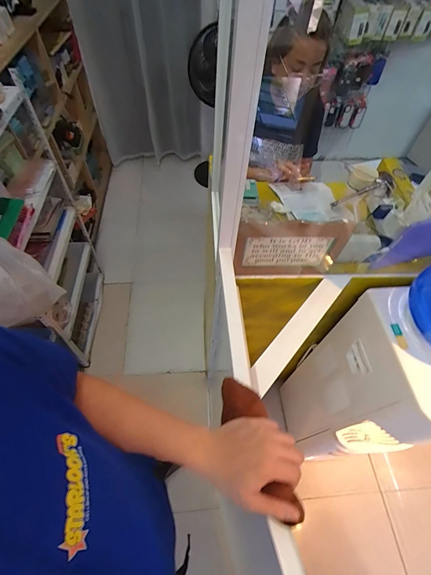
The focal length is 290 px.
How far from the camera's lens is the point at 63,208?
1.394 metres

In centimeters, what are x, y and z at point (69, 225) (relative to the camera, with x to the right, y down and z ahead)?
(-72.5, -30.8, 143.8)

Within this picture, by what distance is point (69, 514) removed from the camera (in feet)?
0.726

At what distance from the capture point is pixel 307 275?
0.693 metres

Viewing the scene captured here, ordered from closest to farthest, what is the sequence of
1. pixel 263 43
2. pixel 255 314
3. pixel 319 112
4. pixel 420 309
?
pixel 263 43 → pixel 420 309 → pixel 255 314 → pixel 319 112

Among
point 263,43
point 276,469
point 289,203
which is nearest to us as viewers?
point 263,43

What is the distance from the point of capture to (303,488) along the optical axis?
1.292 meters

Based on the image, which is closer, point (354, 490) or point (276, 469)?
point (276, 469)

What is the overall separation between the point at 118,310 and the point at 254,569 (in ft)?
4.656

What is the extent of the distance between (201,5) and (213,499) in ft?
8.134

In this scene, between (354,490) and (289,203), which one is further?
(354,490)

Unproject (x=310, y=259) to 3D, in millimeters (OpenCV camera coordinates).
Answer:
(217, -65, 661)

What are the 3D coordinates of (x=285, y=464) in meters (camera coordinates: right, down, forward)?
(0.088, 0.222, 0.361)

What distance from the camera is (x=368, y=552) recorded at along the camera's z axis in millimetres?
1191

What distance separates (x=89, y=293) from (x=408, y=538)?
193.8 cm

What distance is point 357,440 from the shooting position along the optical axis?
0.922 meters

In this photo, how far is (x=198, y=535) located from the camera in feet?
3.898

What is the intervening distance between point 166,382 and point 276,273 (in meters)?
1.047

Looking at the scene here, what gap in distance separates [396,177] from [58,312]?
142.3 cm

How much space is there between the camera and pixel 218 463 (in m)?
0.371

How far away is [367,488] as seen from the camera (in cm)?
126.3

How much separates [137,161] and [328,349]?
2.268 metres

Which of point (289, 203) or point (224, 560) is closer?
point (289, 203)
